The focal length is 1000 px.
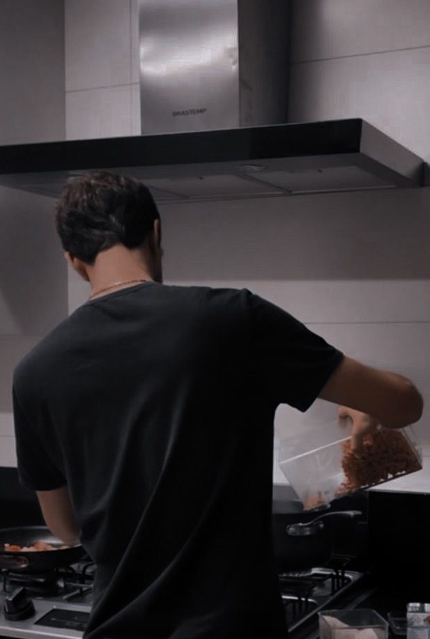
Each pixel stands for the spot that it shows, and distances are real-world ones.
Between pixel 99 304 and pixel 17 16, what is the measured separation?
95 cm

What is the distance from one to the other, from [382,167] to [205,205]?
1.83 ft

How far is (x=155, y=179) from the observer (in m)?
1.74

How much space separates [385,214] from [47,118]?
734 mm

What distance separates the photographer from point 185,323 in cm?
118

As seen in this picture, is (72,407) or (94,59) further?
(94,59)

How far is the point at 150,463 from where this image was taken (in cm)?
122

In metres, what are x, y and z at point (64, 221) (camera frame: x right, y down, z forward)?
(-0.19, -0.12, 1.28)

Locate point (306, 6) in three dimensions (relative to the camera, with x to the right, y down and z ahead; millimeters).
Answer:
(181, -615, 1968)

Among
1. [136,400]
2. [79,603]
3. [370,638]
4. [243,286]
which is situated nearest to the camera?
[136,400]

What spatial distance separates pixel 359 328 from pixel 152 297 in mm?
828

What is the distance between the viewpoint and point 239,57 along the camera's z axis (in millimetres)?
1713

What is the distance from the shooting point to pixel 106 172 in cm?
131

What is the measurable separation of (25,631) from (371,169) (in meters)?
0.93

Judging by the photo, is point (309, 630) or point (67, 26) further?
point (67, 26)

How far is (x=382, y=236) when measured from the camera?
193 cm

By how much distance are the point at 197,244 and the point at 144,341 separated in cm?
91

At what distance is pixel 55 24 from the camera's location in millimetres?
2128

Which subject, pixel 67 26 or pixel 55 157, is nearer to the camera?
pixel 55 157

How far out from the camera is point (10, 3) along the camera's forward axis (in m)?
1.92

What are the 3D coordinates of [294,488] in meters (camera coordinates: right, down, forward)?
(0.12, 0.26, 1.54)

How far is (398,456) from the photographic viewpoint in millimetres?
1481

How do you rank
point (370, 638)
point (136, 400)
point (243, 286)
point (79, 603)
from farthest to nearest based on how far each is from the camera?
point (243, 286) > point (79, 603) > point (370, 638) > point (136, 400)
